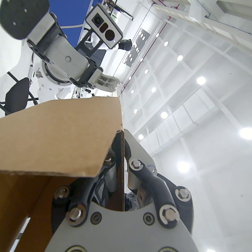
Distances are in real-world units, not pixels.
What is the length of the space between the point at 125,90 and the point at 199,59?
4788 mm

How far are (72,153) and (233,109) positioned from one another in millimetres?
4841

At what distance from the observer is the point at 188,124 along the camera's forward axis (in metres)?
4.456

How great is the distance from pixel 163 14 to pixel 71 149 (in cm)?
1025.5

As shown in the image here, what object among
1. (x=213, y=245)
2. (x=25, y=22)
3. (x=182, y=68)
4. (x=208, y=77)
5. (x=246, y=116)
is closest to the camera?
(x=25, y=22)

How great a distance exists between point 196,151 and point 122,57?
22.842 ft

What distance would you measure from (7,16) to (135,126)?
270.80 inches

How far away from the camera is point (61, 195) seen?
64 mm

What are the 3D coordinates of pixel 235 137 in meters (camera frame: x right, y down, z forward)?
(3.017, 0.325, 3.352)

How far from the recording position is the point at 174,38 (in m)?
6.825

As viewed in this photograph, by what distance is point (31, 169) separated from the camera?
55mm

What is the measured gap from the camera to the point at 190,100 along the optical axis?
475.1cm

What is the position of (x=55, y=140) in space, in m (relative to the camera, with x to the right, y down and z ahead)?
(-0.044, 0.009, 0.075)

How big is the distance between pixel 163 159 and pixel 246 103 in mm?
3109

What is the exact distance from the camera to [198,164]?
12.647 feet

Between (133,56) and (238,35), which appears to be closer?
(238,35)

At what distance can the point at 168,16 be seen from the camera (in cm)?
747.9

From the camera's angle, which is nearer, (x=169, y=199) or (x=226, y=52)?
(x=169, y=199)

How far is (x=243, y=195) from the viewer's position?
271.9 cm

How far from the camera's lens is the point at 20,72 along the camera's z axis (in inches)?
74.95

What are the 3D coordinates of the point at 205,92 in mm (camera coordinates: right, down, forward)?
(2770, -1158, 4391)

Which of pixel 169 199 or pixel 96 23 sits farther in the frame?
pixel 96 23

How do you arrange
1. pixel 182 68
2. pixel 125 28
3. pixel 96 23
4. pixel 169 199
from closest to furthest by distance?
1. pixel 169 199
2. pixel 96 23
3. pixel 182 68
4. pixel 125 28
